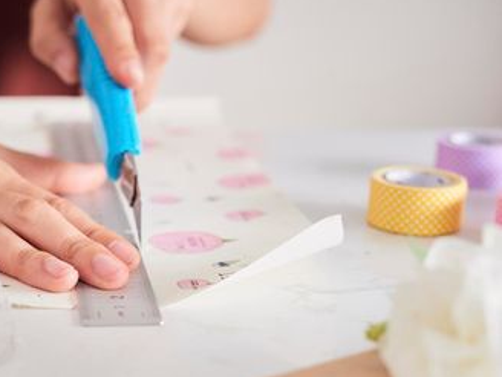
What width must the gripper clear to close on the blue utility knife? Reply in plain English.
That'd be about 24 mm.
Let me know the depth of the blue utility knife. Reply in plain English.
Estimated at 819 mm.
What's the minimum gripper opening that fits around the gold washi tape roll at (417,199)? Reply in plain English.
About 49 mm.
